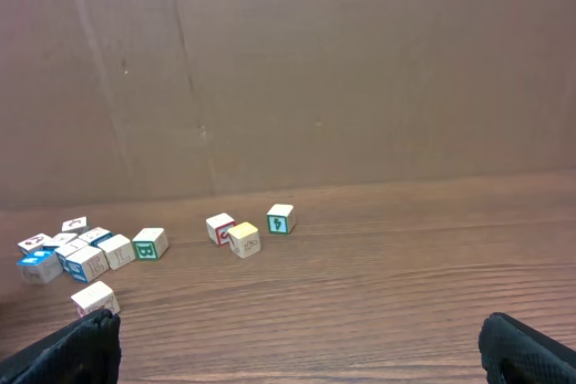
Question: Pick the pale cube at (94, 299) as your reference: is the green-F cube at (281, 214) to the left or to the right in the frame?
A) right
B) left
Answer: A

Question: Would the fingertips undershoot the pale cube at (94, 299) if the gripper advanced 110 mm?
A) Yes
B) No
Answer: A

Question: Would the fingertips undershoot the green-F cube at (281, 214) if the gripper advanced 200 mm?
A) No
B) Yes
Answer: B

